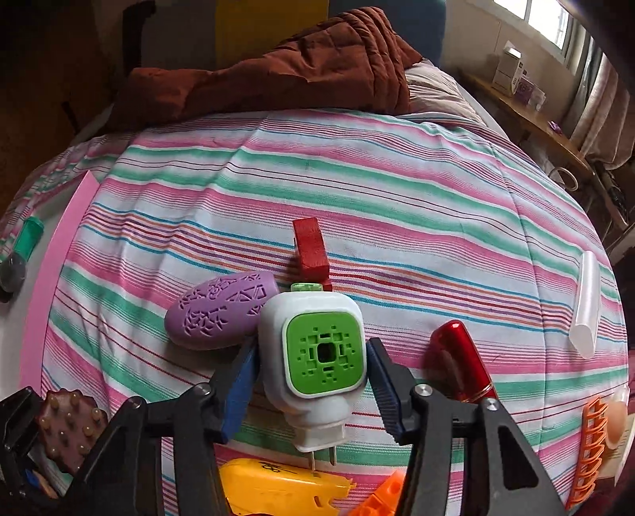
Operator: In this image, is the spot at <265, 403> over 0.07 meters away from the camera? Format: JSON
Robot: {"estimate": true}
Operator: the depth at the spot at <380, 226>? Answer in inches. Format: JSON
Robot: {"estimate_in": 7.3}
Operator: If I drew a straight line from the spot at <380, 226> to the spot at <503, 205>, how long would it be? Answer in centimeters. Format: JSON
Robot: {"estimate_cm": 17.0}
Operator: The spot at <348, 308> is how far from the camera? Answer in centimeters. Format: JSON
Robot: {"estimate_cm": 10.8}
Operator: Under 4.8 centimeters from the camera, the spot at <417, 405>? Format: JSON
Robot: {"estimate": false}
